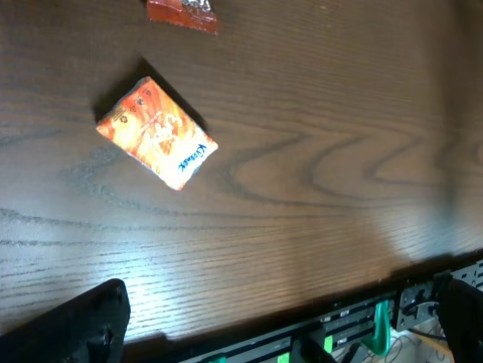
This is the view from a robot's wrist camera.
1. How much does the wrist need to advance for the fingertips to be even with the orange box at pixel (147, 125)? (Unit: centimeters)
around 15.6 cm
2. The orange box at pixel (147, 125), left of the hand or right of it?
left
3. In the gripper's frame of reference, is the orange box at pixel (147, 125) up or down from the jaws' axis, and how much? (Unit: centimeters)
up by 0.6 cm
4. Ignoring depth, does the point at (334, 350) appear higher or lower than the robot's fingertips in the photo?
lower
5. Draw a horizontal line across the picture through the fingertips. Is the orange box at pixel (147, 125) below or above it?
above
